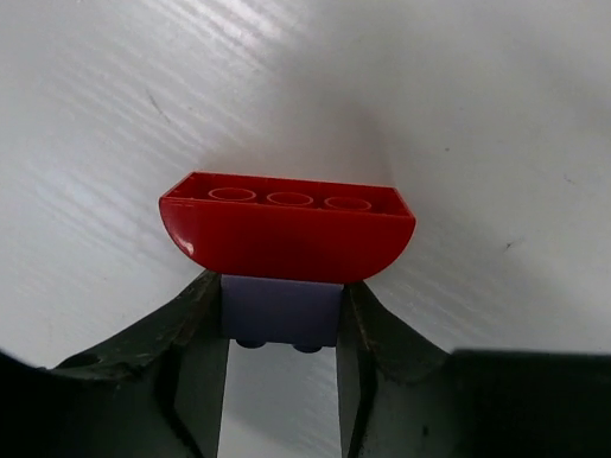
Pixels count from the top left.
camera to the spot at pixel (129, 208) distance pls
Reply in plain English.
That's 14.9 centimeters.
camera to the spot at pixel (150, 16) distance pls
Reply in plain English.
That's 13.1 centimeters.
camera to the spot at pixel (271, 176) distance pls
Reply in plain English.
That's 14.4 centimeters.
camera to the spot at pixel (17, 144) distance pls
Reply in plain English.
That's 14.4 centimeters.
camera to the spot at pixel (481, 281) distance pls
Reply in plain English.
That's 15.3 centimeters.
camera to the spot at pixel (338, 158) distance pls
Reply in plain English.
That's 14.2 centimeters.
